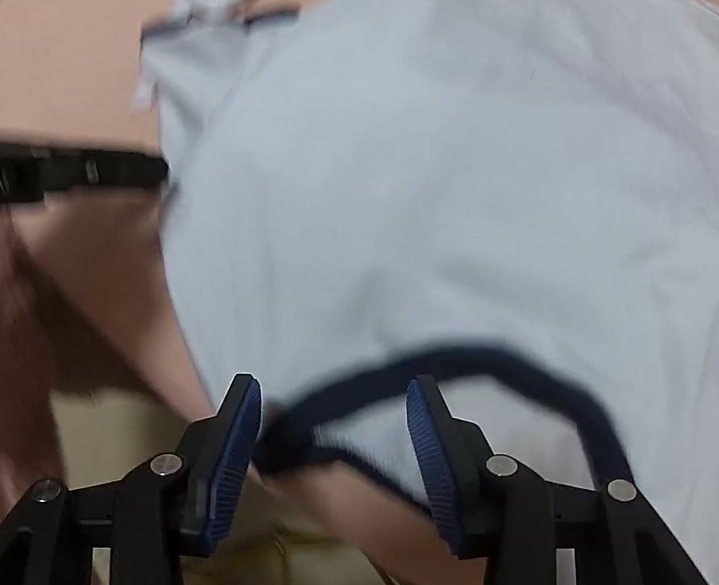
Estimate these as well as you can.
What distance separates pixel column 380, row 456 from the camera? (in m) 0.14 m or so.
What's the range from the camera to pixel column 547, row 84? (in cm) Around 19 cm.
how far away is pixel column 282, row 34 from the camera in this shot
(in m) Pixel column 282, row 34 sits about 0.22 m away.
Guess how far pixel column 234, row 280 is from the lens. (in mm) The depth is 167 mm.
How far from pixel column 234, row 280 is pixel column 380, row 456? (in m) 0.09 m or so.
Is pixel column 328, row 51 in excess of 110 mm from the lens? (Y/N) Y
